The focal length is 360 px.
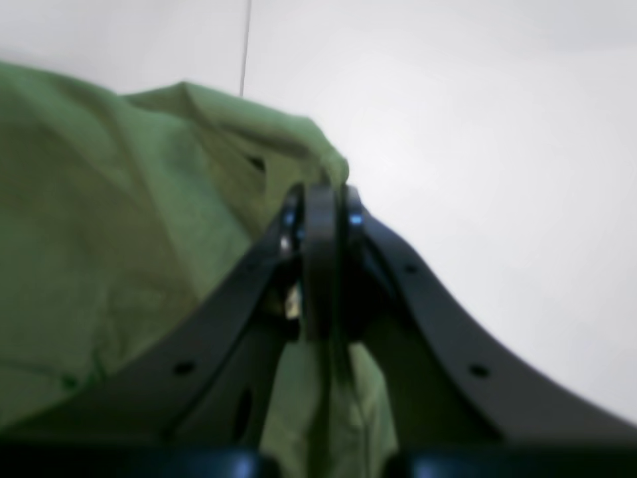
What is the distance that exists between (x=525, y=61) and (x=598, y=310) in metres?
0.135

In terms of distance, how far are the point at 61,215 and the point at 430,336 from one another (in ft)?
0.616

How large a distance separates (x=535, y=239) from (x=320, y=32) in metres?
0.159

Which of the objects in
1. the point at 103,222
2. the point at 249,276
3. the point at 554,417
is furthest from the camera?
the point at 103,222

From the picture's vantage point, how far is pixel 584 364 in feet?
0.619

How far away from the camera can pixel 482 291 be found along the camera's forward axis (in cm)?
19.4

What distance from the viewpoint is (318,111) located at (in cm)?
20.0

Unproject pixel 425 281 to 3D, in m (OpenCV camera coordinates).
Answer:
(0.023, 0.009, 0.078)

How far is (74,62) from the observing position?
220mm

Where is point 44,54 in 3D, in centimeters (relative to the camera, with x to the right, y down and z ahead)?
(-16.5, -11.1, 22.3)

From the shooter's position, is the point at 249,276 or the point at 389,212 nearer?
the point at 249,276

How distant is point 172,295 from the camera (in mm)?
171

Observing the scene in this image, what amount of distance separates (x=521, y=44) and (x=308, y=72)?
11.1cm

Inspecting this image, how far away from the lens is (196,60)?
8.22 inches

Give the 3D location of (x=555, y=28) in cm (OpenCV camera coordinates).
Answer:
(11.9, -10.6, 17.8)

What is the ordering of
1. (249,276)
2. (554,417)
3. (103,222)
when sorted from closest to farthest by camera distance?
(554,417) → (249,276) → (103,222)

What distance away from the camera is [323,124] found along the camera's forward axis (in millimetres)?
201

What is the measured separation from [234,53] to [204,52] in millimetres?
18

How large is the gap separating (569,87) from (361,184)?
0.380 feet

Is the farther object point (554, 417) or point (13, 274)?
point (13, 274)

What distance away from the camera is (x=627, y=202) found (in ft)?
0.587

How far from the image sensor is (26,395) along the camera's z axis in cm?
18.6

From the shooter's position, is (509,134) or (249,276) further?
(509,134)
